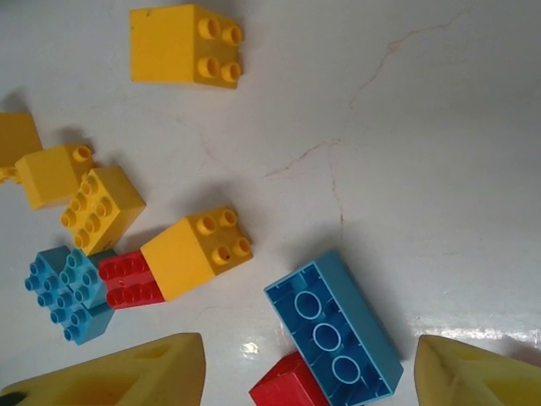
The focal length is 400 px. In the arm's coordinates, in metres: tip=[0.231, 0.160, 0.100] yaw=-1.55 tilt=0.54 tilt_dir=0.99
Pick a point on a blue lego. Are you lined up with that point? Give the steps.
Blue lego: at (350, 355)
Spot straight below the gripper: (399, 258)
Gap right in the image: about -0.014 m
Gap up in the image: about -0.040 m
Image right, in the arm's axes = (cos(yaw), sin(yaw)) = (cos(-1.55), sin(-1.55)) = (0.021, -1.000)
Image up, in the arm's axes = (-sin(yaw), cos(yaw)) = (1.000, 0.021)
Move = gap right * image right + gap up * image up = -0.014 * (0.021, -1.000) + (-0.040) * (1.000, 0.021) = (-0.040, 0.013) m
Goal = tip + move = (0.231, 0.160) + (-0.040, 0.013) = (0.191, 0.173) m
Distance to move = sqrt((-0.040)^2 + 0.013^2) = 0.042 m
Lined up (within 0.02 m)? 0.042 >= 0.02, so no
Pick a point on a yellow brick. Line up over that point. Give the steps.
Yellow brick: at (107, 203)
Spot straight below the gripper: (399, 258)
Gap right in the image: about -0.163 m
Gap up in the image: about 0.015 m
Image right, in the arm's axes = (cos(yaw), sin(yaw)) = (cos(-1.55), sin(-1.55)) = (0.021, -1.000)
Image up, in the arm's axes = (-sin(yaw), cos(yaw)) = (1.000, 0.021)
Move = gap right * image right + gap up * image up = -0.163 * (0.021, -1.000) + 0.015 * (1.000, 0.021) = (0.012, 0.163) m
Goal = tip + move = (0.231, 0.160) + (0.012, 0.163) = (0.243, 0.323) m
Distance to move = sqrt(0.012^2 + 0.163^2) = 0.163 m
Lined up before the move (within 0.02 m)? 0.163 >= 0.02, so no
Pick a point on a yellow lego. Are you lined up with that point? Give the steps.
Yellow lego: at (182, 44)
Spot straight below the gripper: (399, 258)
Gap right in the image: about -0.088 m
Gap up in the image: about 0.091 m
Image right, in the arm's axes = (cos(yaw), sin(yaw)) = (cos(-1.55), sin(-1.55)) = (0.021, -1.000)
Image up, in the arm's axes = (-sin(yaw), cos(yaw)) = (1.000, 0.021)
Move = gap right * image right + gap up * image up = -0.088 * (0.021, -1.000) + 0.091 * (1.000, 0.021) = (0.089, 0.090) m
Goal = tip + move = (0.231, 0.160) + (0.089, 0.090) = (0.320, 0.250) m
Distance to move = sqrt(0.089^2 + 0.090^2) = 0.127 m
Lined up (within 0.02 m)? 0.127 >= 0.02, so no
